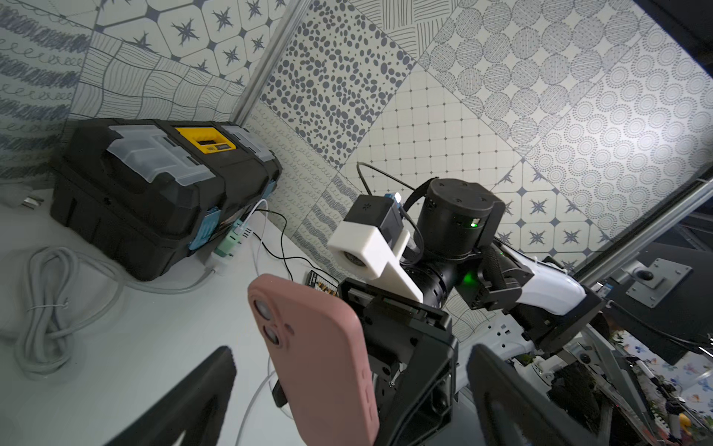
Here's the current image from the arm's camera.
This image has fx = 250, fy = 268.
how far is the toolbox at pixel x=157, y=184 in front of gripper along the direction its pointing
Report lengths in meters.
0.280

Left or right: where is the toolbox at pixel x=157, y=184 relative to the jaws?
left

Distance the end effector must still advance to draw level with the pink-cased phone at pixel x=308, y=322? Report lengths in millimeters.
21

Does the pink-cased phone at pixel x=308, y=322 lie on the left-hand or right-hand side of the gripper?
left

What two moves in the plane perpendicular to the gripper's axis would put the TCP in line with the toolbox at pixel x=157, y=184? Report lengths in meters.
0.281 to the left and 0.036 down

